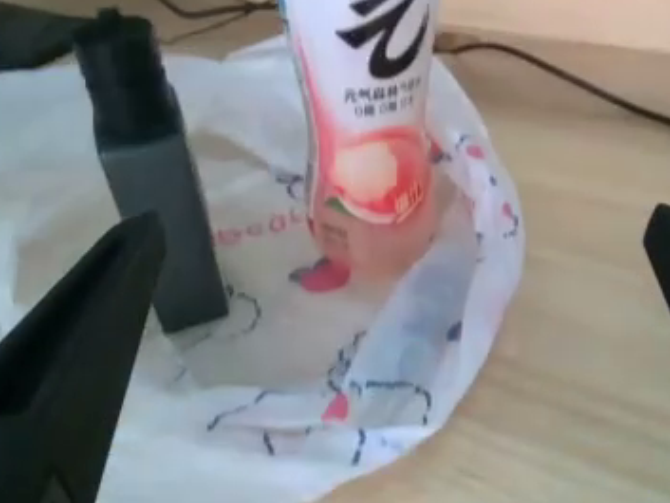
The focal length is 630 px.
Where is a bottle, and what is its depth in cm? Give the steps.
Location: (148, 167)
Edge pixels: (109, 179), (190, 157)
Size in the image = sqrt((190 - 109)^2 + (179 - 157)^2) = 84 px
Physical size: about 3.2 cm
Depth = focal length * physical size / size in the image = 630 * 3.2 / 84 = 24.0 cm
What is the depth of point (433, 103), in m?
0.35
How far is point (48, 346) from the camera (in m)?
0.09
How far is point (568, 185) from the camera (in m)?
0.38
